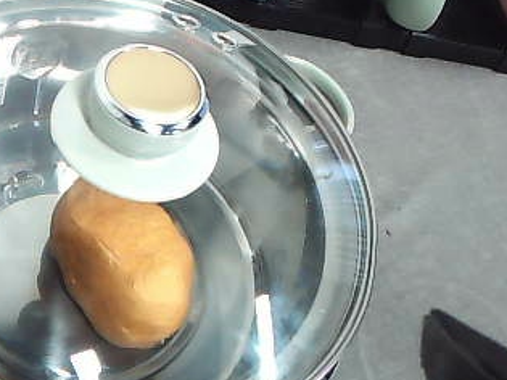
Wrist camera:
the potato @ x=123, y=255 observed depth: 13.7 inches
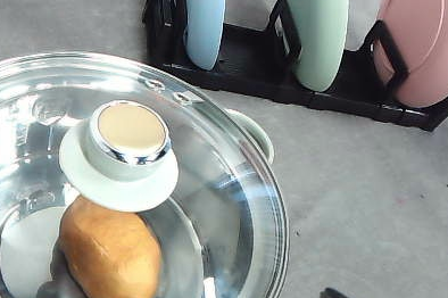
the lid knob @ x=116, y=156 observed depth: 10.8 inches
